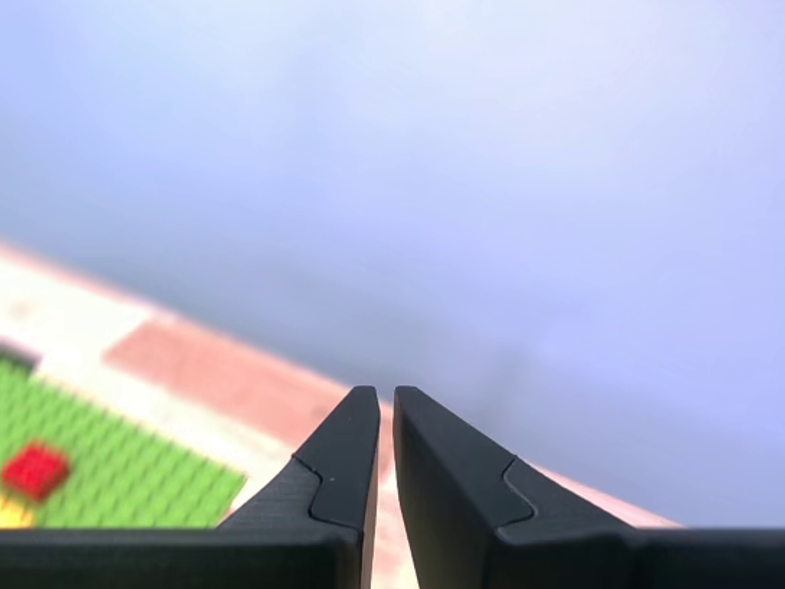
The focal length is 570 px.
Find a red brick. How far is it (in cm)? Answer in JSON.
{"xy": [35, 469], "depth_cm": 39.7}
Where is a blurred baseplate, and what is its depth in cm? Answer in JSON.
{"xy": [116, 461], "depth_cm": 43.6}
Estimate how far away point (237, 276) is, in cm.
122.1
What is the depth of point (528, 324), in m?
1.027
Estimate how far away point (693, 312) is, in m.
0.902
